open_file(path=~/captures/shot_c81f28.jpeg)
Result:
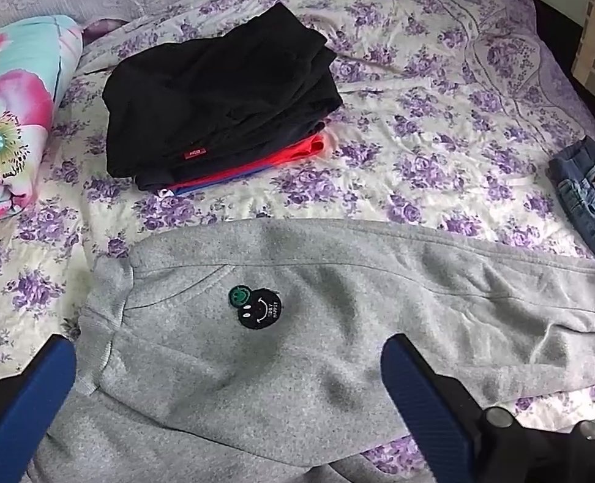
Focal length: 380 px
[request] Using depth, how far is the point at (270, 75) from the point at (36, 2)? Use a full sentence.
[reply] As the crow flies, the point at (270, 75) to the point at (36, 2) is 52.3cm.
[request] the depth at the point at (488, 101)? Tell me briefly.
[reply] From the lens, the point at (488, 101) is about 57.9cm away.
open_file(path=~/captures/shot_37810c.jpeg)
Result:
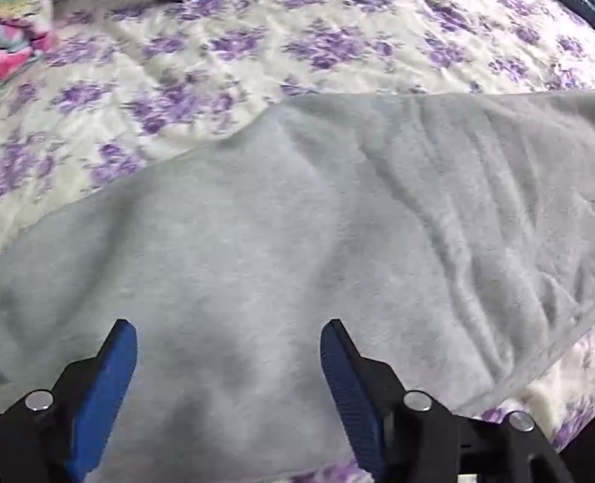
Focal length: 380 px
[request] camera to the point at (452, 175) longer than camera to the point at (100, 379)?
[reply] yes
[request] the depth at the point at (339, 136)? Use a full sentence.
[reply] Looking through the camera, the point at (339, 136) is about 22.6cm away.
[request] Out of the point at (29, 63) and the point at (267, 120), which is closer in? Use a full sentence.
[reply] Out of the point at (29, 63) and the point at (267, 120), closest to the camera is the point at (267, 120).
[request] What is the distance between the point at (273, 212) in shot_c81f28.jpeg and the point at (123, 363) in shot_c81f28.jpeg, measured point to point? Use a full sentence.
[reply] Measured point to point, the point at (273, 212) in shot_c81f28.jpeg and the point at (123, 363) in shot_c81f28.jpeg are 22.1cm apart.
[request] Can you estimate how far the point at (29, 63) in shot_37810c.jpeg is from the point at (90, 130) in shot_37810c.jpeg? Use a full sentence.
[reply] The point at (29, 63) in shot_37810c.jpeg lies at a distance from the point at (90, 130) in shot_37810c.jpeg of about 17.7cm.
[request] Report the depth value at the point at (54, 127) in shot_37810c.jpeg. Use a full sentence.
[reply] In camera coordinates, the point at (54, 127) in shot_37810c.jpeg has a depth of 26.9cm.
